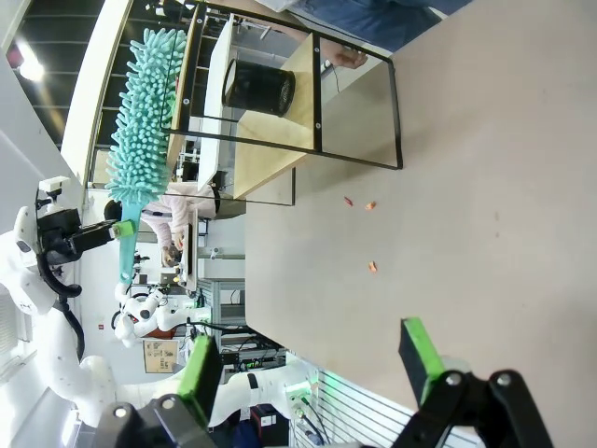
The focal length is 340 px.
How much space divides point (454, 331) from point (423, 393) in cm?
35.4

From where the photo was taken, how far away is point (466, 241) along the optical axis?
0.396 meters

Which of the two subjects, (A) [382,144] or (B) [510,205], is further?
(A) [382,144]

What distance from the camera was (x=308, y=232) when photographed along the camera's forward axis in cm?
78.7

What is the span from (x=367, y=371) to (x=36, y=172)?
3768 millimetres

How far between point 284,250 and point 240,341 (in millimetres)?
1917

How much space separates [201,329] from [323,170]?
75.49 inches

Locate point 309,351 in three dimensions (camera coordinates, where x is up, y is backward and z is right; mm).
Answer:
(-283, -756, 24)

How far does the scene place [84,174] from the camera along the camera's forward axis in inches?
178.85

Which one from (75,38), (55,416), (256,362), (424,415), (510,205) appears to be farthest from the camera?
(75,38)

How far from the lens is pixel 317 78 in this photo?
17.57 inches

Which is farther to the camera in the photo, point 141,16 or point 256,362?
point 141,16

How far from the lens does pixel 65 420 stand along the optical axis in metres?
3.253

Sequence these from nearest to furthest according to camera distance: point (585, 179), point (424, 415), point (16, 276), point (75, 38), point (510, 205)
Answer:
point (424, 415)
point (585, 179)
point (510, 205)
point (16, 276)
point (75, 38)

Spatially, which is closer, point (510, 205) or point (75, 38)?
point (510, 205)

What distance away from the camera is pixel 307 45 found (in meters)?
0.468

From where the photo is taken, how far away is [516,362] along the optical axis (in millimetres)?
312

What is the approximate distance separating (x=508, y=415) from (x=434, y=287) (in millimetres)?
394

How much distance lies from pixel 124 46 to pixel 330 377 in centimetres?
620.5

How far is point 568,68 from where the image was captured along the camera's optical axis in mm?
251

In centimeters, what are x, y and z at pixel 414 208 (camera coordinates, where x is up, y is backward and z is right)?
(3.3, -48.6, 17.4)

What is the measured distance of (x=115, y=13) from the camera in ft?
14.598

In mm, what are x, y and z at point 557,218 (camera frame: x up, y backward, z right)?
(13, -282, 273)
